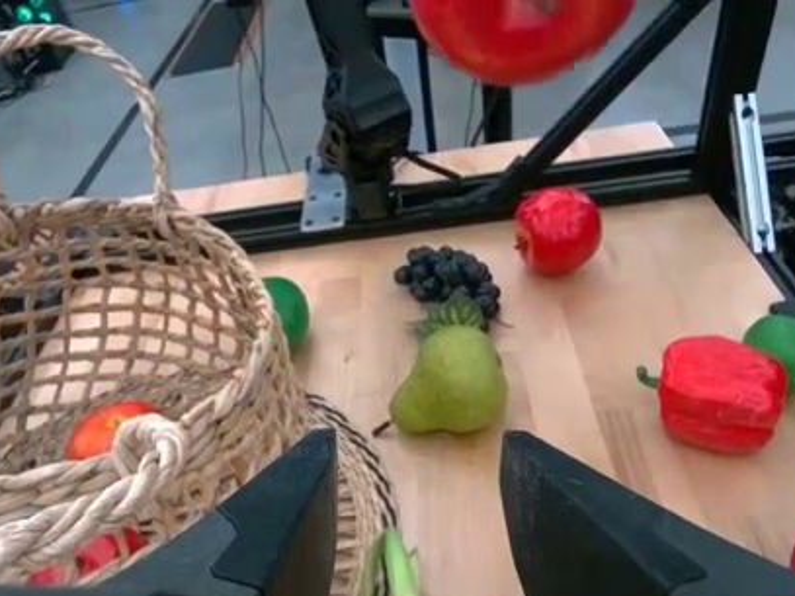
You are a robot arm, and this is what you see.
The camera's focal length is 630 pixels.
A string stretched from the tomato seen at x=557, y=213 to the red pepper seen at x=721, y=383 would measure 9.0 inches.
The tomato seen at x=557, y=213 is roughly 2.9 inches across.
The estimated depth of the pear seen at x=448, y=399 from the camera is 18.3 inches.
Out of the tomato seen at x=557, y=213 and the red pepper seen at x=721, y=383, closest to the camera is the red pepper.
